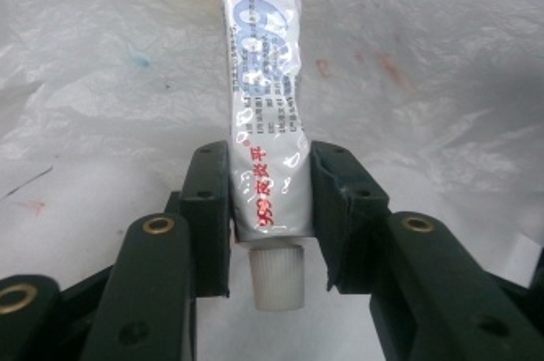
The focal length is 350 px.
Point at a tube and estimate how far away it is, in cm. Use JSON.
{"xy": [269, 142], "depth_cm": 8.8}
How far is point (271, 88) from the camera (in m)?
0.089
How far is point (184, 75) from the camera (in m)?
0.192
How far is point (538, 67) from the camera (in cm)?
24.2
